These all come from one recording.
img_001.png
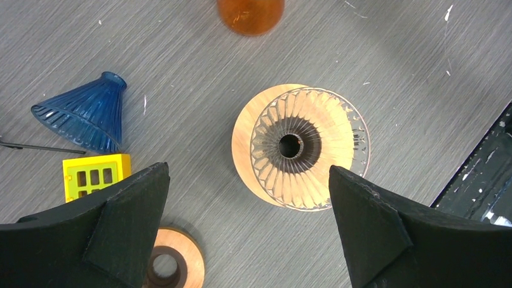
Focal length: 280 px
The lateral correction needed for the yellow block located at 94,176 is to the left.
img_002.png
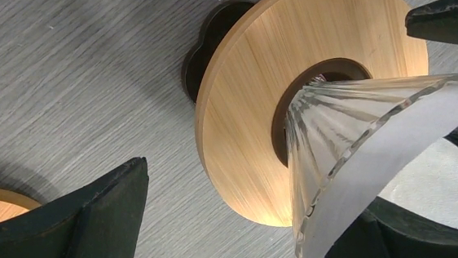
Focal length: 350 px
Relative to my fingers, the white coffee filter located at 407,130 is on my right.
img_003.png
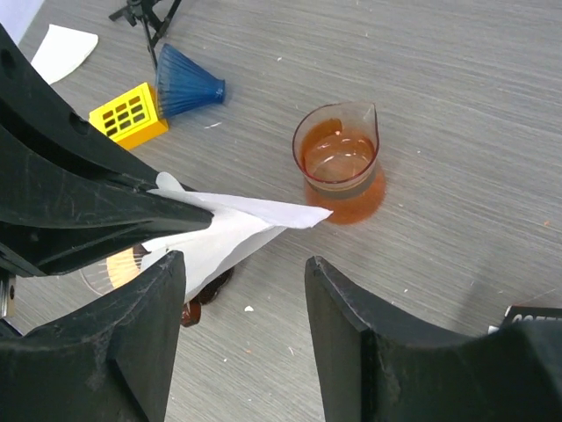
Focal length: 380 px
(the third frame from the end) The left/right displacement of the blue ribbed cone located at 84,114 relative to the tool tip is 164 mm left.
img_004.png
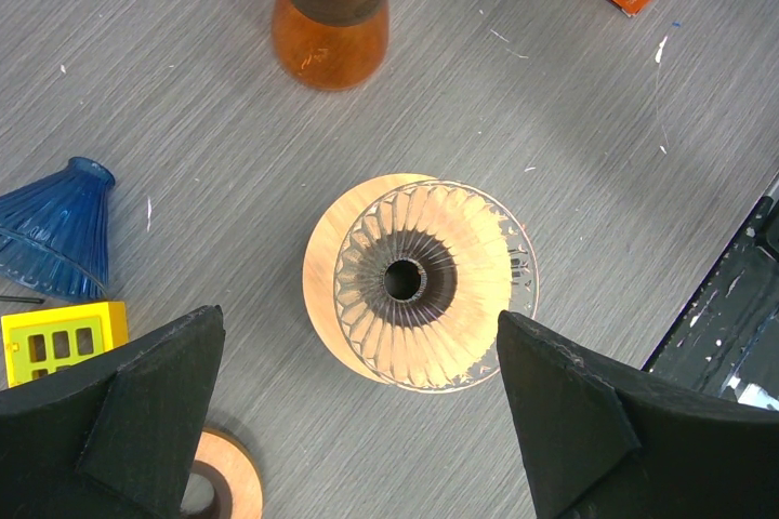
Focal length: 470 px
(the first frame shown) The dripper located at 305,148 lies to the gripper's right.
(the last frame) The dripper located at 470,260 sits 136 mm from the gripper's fingertips.
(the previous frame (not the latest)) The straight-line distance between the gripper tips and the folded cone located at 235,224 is 39 mm.
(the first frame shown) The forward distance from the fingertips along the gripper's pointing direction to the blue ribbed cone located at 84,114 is 109 mm.
